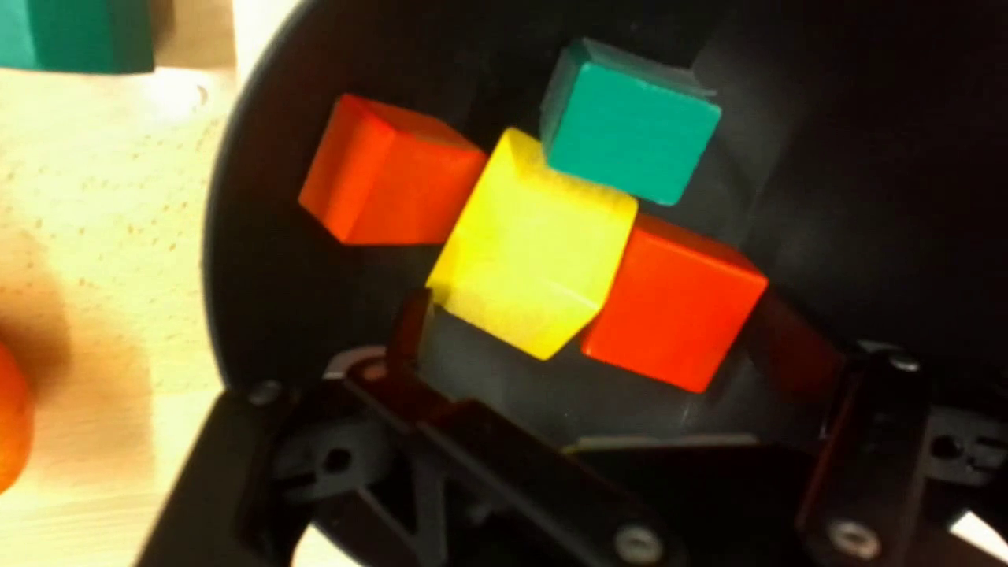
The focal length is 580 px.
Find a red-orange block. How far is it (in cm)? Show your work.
Pixel: (677, 307)
Edges: (641, 375), (708, 239)
Size in the image = √((708 - 641)² + (375 - 239)²) = 152 px
Physical size ≈ 4.1 cm
Depth = focal length × physical size / size in the image = 580 × 4.1 / 152 = 15.6 cm
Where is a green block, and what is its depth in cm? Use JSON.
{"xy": [634, 130], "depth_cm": 12.8}
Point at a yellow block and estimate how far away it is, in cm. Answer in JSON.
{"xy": [535, 252], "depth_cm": 14.6}
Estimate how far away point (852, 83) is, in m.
0.152
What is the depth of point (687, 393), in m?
0.191
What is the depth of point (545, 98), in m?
0.160
